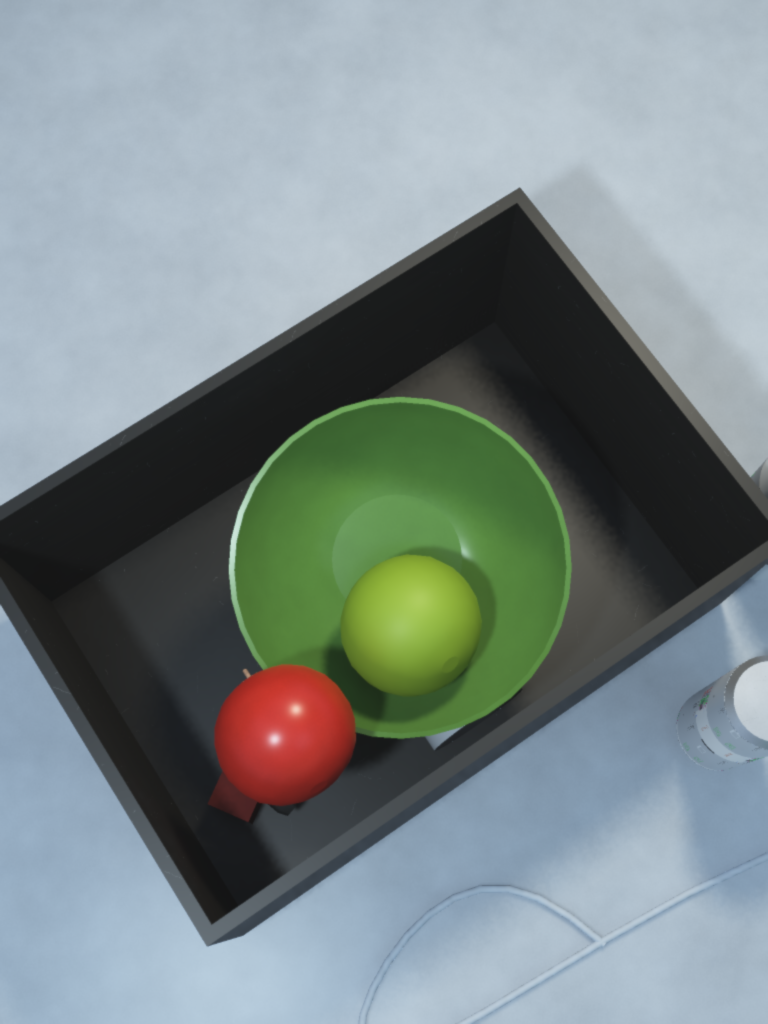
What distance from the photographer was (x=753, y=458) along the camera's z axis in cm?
90.0

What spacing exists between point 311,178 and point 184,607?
336 mm

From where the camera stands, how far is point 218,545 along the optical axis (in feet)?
2.89

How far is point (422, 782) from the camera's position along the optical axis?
67.1cm

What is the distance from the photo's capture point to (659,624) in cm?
69.4

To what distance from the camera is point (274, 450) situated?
2.884 ft

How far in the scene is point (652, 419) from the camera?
2.536ft

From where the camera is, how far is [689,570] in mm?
865

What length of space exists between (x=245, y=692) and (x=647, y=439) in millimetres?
298

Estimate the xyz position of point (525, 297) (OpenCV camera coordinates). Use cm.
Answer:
(9.2, -14.0, 84.4)

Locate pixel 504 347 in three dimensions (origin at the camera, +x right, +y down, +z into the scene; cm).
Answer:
(8.6, -11.7, 92.1)

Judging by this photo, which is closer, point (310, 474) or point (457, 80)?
point (310, 474)

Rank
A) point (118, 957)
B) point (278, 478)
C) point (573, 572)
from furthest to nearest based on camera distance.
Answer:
1. point (573, 572)
2. point (118, 957)
3. point (278, 478)

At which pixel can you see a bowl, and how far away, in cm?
(385, 509), 78.7 cm

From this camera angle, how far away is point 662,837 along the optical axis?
0.83m

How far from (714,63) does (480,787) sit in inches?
22.65

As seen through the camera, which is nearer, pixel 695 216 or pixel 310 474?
pixel 310 474

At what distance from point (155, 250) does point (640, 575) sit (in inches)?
16.50
